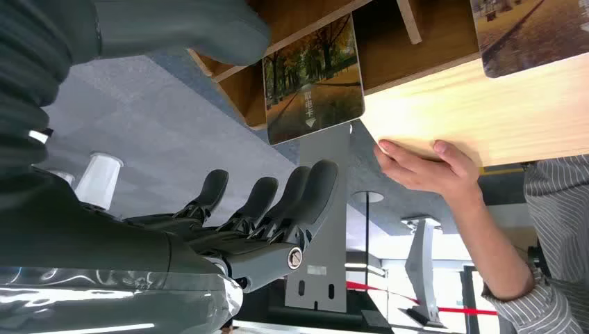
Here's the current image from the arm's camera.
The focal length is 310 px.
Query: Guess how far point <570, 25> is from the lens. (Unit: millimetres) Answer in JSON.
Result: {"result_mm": 78}
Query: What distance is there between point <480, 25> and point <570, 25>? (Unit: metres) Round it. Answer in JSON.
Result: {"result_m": 0.02}
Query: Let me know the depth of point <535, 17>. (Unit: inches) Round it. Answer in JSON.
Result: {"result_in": 3}
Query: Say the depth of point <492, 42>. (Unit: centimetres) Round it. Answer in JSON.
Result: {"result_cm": 9}
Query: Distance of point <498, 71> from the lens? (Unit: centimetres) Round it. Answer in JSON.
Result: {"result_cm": 8}
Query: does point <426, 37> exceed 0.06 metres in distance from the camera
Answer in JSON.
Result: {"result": true}
